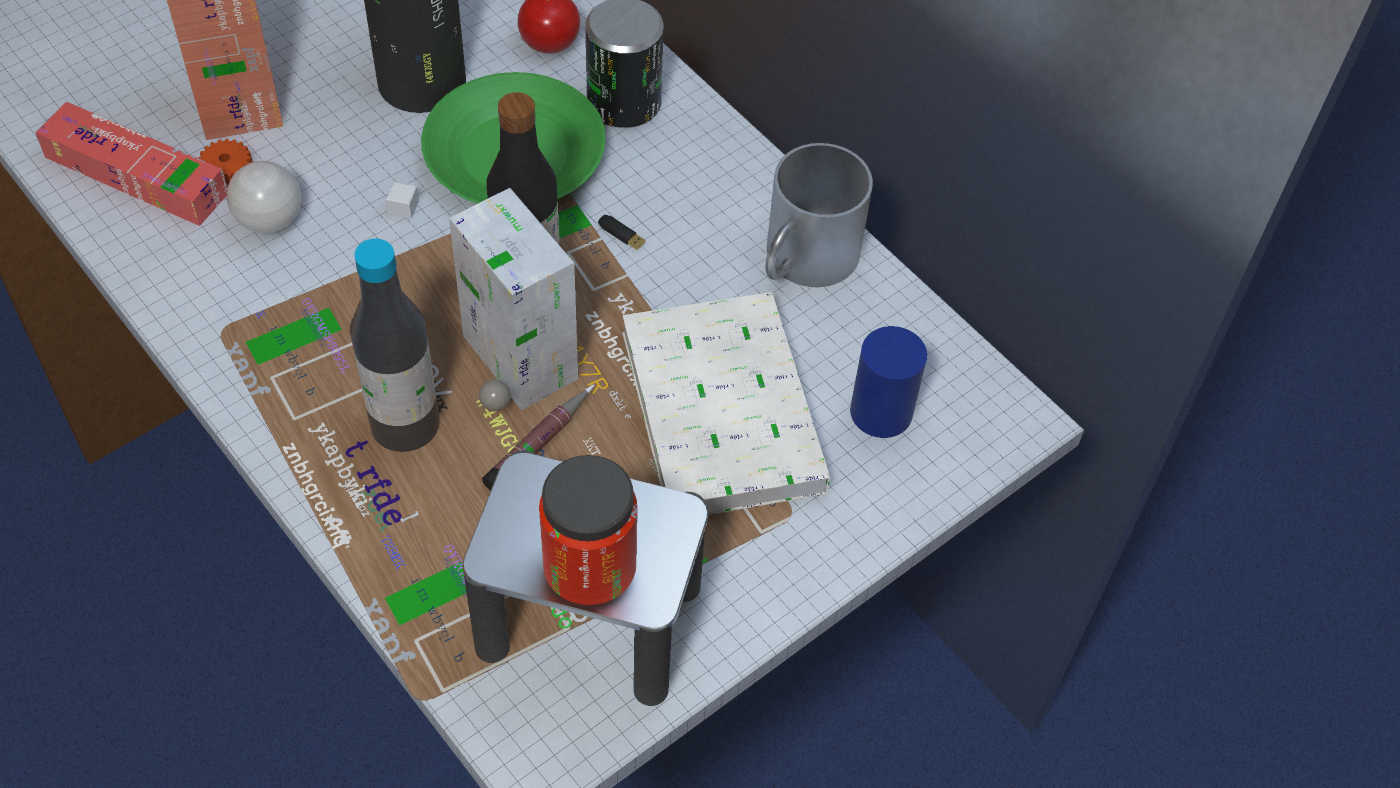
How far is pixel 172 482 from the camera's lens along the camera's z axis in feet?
8.072

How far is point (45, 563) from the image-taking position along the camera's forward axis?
2.380 metres

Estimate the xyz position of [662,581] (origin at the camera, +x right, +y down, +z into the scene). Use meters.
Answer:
(-0.028, 0.139, 1.300)

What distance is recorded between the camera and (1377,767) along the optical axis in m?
2.284

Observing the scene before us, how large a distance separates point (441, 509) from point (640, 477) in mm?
170

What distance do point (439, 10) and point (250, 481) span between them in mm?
476

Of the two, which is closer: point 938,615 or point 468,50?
point 468,50

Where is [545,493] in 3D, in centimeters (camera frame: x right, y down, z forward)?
(-10.7, 6.9, 121.4)

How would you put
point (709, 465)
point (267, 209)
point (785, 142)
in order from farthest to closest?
point (785, 142) → point (267, 209) → point (709, 465)

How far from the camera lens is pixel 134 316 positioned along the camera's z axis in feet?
5.180

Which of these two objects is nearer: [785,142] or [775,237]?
[775,237]

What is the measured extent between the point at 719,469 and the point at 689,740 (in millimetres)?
881

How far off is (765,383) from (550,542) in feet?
1.181

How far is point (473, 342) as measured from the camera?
1.559 meters

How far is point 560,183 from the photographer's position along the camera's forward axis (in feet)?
5.484

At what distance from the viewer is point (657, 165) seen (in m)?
1.705

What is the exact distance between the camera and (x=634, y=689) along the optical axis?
137.7cm
